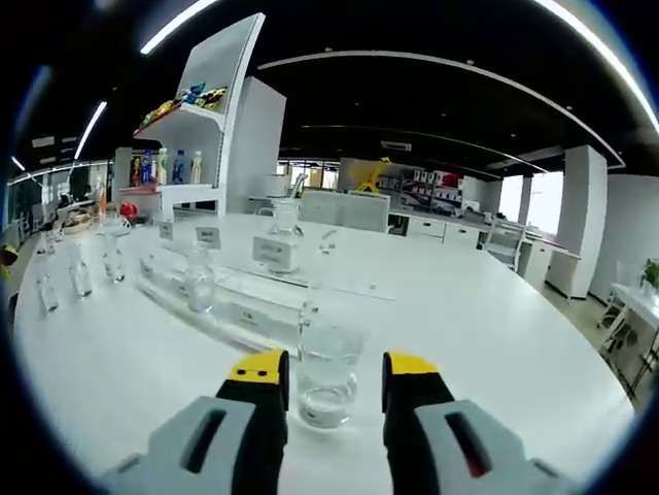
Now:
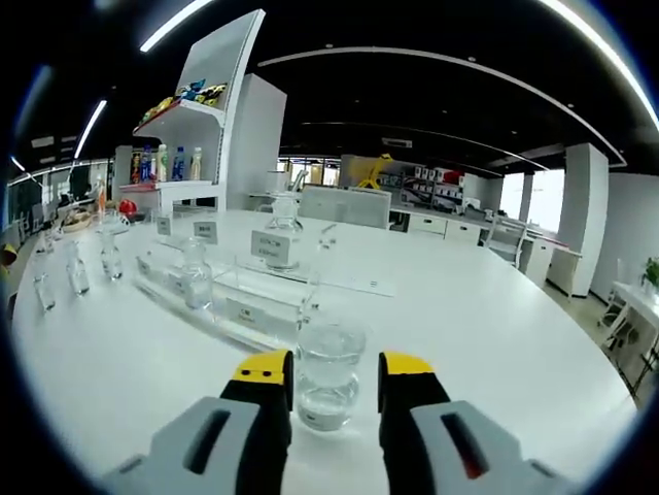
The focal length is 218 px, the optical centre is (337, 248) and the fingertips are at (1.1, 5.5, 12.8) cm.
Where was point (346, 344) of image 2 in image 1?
[345, 345]
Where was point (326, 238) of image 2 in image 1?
[326, 244]
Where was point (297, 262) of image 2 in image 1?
[297, 267]
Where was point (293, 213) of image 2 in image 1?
[294, 220]
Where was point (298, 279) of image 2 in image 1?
[298, 284]
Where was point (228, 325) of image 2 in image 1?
[230, 328]
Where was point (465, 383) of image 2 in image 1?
[466, 382]
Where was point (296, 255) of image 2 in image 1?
[296, 260]
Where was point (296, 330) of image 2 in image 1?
[297, 333]
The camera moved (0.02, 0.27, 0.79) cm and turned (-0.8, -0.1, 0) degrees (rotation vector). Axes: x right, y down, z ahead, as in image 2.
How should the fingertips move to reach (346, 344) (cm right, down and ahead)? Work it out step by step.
In image 1: (345, 345)
Lens distortion: small
With the camera's turn undone = (345, 345) rotated by (0.8, 0.1, 0) degrees = (345, 341)
Shift in y = 341 - 344 = -3 px, too small to triangulate
Estimated depth ~ 9.9 cm
Right of the camera ~ 0.4 cm
Down from the camera ~ 4.7 cm
From the fingertips = (right, down, depth) - fingertips = (0.4, 4.7, 9.9) - (1.1, 5.5, 12.8) = (-0.7, -0.8, -2.9) cm
Between the fingers? maybe
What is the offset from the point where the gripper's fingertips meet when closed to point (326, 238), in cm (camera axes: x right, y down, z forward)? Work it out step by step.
In image 1: (326, 244)
Lens distortion: small
With the camera's turn undone = (326, 244) rotated by (0.8, 0.1, 0) degrees = (326, 241)
Shift in y = 241 - 238 = 3 px, too small to triangulate
Estimated depth ~ 23.7 cm
Right of the camera = (x - centre x) * depth / focal length = (326 - 337) * 23.7 / 218 = -1.2 cm
Down from the camera = (y - centre y) * depth / focal length = (238 - 248) * 23.7 / 218 = -1.1 cm
From the fingertips = (right, down, depth) - fingertips = (-1.2, -1.1, 23.7) - (1.1, 5.5, 12.8) = (-2.3, -6.6, 10.9) cm
Between the fingers? no
